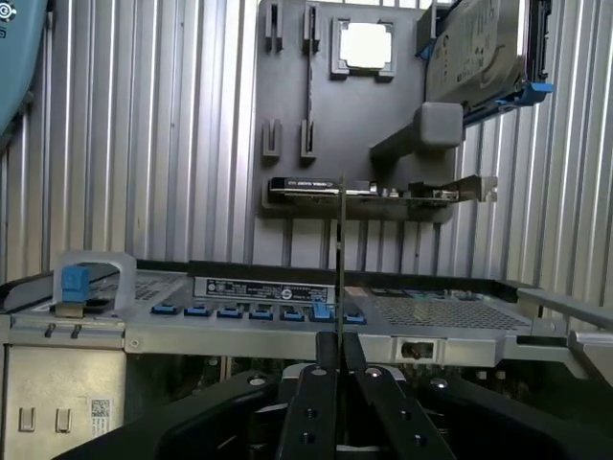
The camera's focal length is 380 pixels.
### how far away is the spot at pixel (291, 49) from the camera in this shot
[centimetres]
37.2 centimetres

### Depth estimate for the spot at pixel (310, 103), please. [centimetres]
36.9 centimetres

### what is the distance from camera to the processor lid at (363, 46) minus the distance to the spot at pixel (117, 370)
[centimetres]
14.4 centimetres

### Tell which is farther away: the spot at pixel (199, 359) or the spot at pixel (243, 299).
the spot at pixel (243, 299)

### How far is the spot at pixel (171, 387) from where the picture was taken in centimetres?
32.8 centimetres

